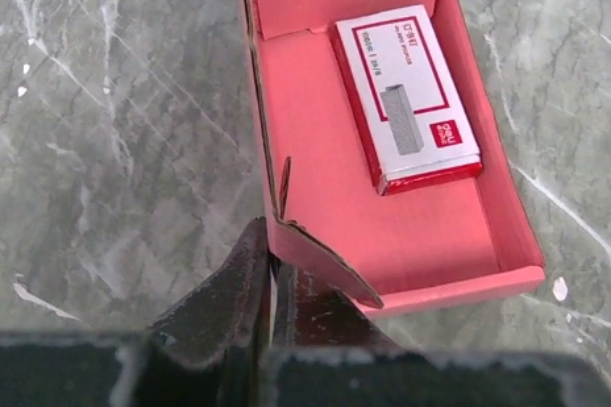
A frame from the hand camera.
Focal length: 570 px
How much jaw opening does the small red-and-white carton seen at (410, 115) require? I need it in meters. 0.039 meters
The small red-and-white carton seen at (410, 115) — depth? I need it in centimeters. 21.2 centimeters
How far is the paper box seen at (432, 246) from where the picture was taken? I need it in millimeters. 210 millimeters
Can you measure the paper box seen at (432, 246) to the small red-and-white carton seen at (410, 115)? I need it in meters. 0.049 meters
